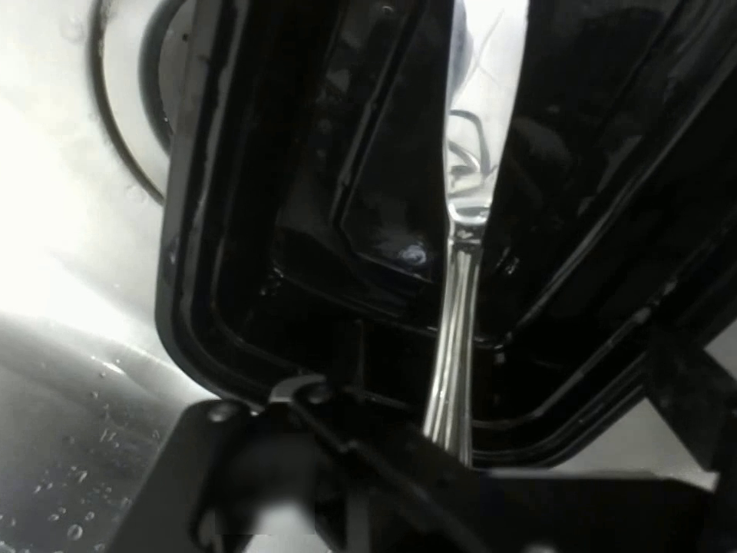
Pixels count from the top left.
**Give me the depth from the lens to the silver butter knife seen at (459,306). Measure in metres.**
about 0.162 m

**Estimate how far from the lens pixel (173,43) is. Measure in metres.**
about 0.174 m

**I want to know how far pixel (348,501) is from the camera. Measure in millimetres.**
about 97 mm

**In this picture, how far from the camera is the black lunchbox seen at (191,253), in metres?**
about 0.159 m

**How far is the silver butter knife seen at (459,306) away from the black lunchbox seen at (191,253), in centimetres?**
about 7.7 cm

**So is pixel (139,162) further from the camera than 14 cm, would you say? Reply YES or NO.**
YES

